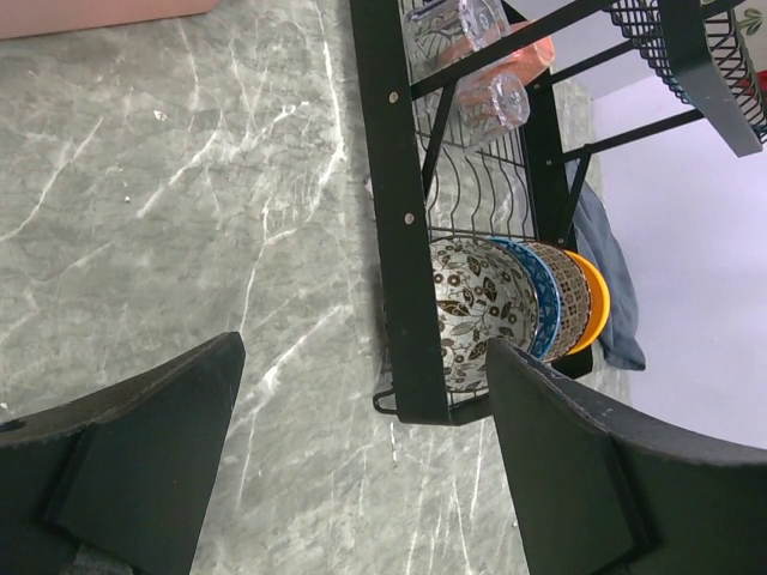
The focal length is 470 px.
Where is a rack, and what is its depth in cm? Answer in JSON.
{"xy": [505, 191], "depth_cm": 57.9}
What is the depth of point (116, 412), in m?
0.084
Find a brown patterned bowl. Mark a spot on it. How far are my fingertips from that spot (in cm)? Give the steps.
Where the fingertips would meet: at (363, 346), depth: about 14.9 cm
Brown patterned bowl: at (568, 274), depth: about 39.6 cm
Ahead = object depth - fingertip depth = 39.6 - 14.9 = 24.7 cm
Right of the fingertips: about 16.4 cm
Down from the fingertips: about -3.1 cm
Total distance = sqrt(ahead^2 + right^2 + down^2) = sqrt(24.7^2 + 16.4^2 + (-3.1)^2) = 29.8 cm
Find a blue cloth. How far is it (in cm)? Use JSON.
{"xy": [597, 244], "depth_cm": 72.0}
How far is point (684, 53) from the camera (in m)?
0.232
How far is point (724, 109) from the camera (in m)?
0.303
